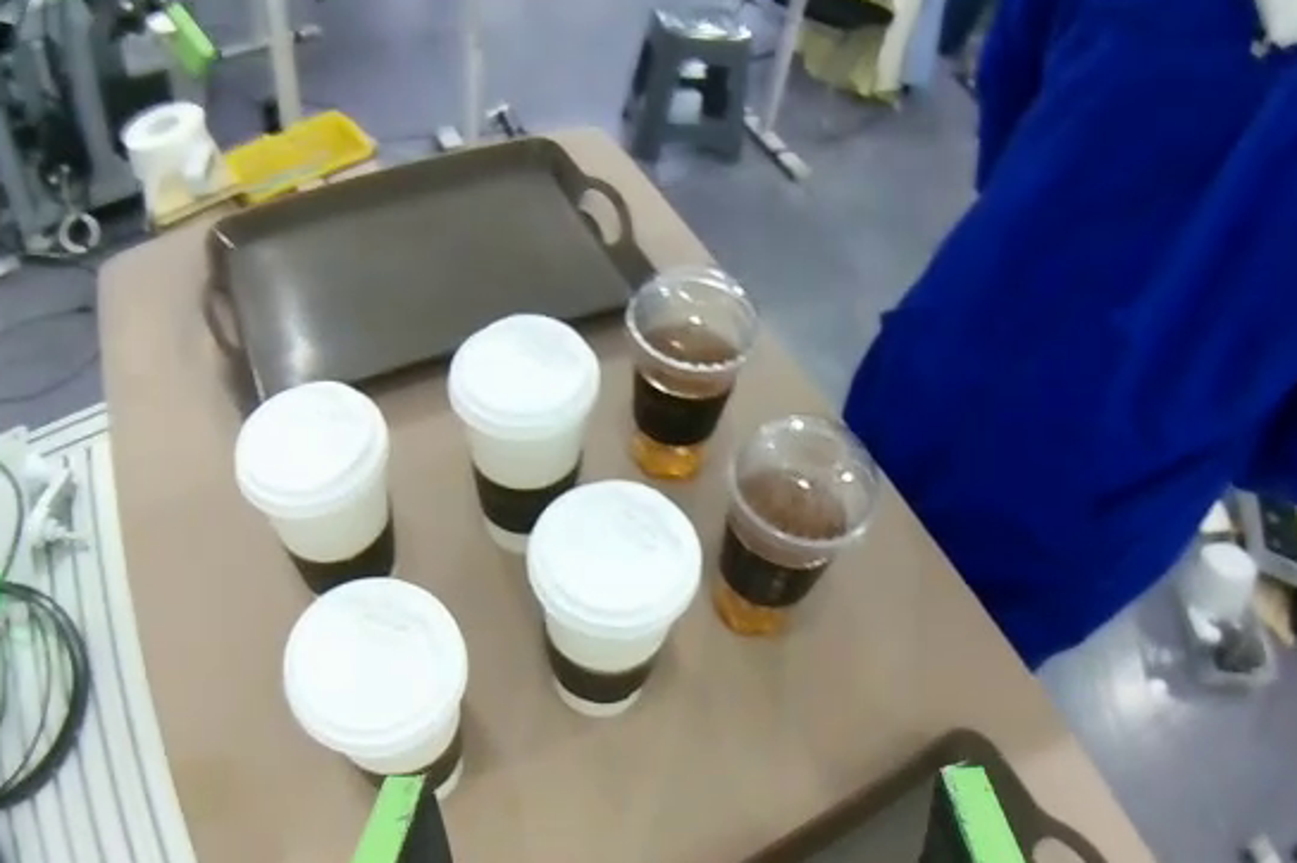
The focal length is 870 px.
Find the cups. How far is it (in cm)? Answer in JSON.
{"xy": [616, 585], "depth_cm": 42.9}
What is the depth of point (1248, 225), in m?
0.409
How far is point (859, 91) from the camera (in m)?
2.821
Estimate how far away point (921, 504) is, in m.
0.780
